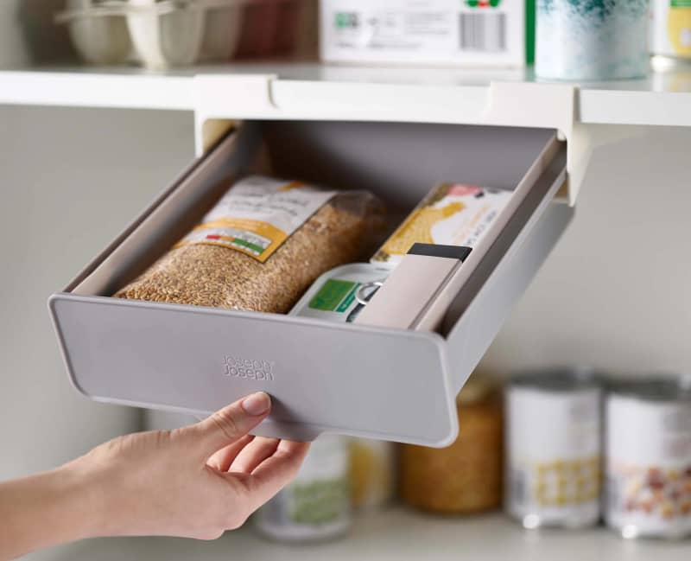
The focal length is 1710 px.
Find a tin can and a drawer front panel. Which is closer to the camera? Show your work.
Tin can: pixel (553, 449), depth ≈ 132.9 cm
Drawer front panel: pixel (258, 360), depth ≈ 93.2 cm
Compare the depths: 93.2 < 132.9
Answer: drawer front panel
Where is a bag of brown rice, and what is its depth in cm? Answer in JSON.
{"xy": [263, 245], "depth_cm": 101.1}
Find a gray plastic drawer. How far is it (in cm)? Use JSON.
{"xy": [300, 346], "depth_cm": 91.4}
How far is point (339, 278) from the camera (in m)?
1.020
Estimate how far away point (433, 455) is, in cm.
137.3
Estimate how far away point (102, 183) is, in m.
1.312
